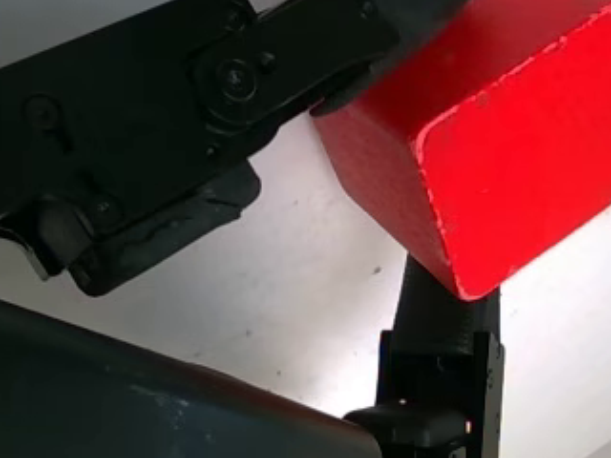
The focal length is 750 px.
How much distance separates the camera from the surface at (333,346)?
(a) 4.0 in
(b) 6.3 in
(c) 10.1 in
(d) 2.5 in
(c)
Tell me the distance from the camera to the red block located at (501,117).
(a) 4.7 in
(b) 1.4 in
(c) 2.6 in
(a)
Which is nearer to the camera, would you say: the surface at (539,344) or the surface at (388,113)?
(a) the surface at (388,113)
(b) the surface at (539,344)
(a)
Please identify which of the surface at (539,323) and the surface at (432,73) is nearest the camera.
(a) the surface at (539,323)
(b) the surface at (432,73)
(b)
